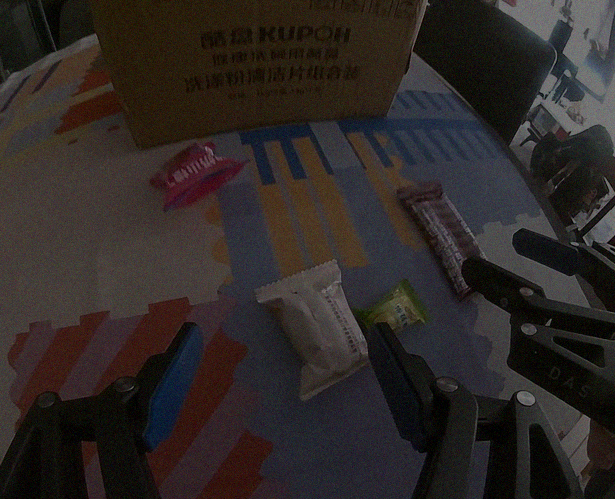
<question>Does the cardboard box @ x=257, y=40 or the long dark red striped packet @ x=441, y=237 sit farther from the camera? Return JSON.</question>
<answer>{"answer": "long dark red striped packet"}</answer>
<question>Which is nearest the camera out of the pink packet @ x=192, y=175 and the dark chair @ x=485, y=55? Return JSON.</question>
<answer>{"answer": "pink packet"}</answer>
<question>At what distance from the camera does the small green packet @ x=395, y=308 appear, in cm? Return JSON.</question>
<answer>{"answer_cm": 15.5}</answer>
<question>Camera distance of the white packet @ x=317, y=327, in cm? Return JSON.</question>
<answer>{"answer_cm": 13.5}</answer>
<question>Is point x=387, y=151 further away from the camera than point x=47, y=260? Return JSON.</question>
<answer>{"answer": true}</answer>
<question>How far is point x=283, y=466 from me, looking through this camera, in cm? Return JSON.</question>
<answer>{"answer_cm": 12.2}</answer>
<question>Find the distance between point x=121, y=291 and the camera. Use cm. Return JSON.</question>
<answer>{"answer_cm": 15.4}</answer>
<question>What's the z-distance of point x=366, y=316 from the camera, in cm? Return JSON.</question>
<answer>{"answer_cm": 15.1}</answer>
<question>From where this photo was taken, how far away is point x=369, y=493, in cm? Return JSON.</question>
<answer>{"answer_cm": 11.7}</answer>
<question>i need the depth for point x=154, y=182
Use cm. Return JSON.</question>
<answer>{"answer_cm": 19.3}</answer>
